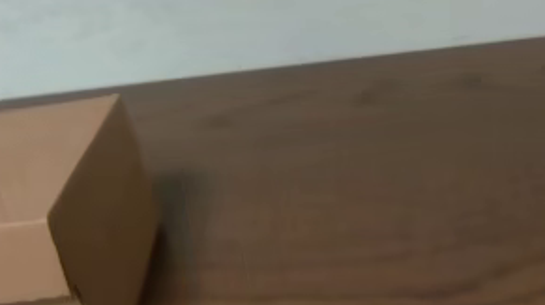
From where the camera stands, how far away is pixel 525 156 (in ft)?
1.38

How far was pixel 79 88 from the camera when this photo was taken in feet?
2.20

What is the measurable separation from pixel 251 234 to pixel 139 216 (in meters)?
0.07

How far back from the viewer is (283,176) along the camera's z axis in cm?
45.1

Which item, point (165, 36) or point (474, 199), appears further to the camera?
point (165, 36)

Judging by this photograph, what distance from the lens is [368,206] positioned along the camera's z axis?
0.40 m

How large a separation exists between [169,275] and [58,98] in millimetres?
358

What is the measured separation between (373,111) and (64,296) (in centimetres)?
31.2

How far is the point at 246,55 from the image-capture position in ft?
2.06

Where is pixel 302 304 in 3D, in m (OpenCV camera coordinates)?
(0.017, 0.084, 0.339)

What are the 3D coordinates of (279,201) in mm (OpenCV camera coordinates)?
(6, 34, 426)

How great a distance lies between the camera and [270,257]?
1.236 feet

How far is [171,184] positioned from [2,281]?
0.20 meters

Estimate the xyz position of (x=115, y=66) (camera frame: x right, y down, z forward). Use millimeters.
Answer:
(-166, -92, 651)

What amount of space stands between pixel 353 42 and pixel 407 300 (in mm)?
341

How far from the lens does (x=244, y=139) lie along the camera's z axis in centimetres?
51.0

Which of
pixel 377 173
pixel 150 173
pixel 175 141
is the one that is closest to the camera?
pixel 377 173

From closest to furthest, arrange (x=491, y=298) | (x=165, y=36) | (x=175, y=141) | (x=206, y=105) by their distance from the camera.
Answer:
(x=491, y=298), (x=175, y=141), (x=206, y=105), (x=165, y=36)

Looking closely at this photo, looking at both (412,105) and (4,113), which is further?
(412,105)

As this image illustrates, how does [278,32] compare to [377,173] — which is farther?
[278,32]

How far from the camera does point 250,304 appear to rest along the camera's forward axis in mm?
347

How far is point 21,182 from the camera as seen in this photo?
293 mm

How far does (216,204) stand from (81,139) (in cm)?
13.4
